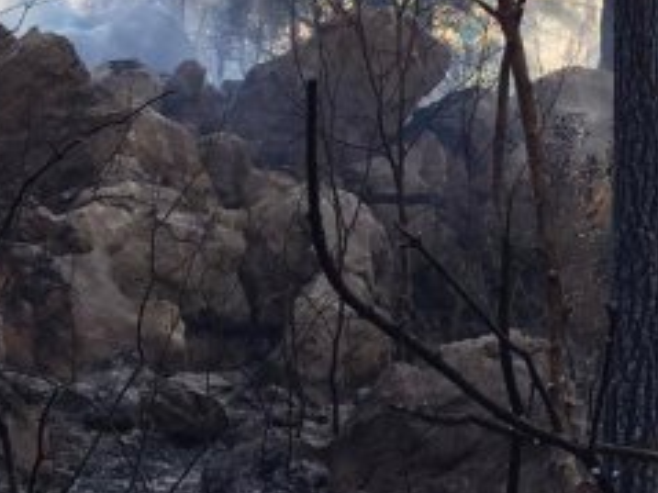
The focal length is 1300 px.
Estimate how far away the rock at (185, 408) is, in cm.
518.4
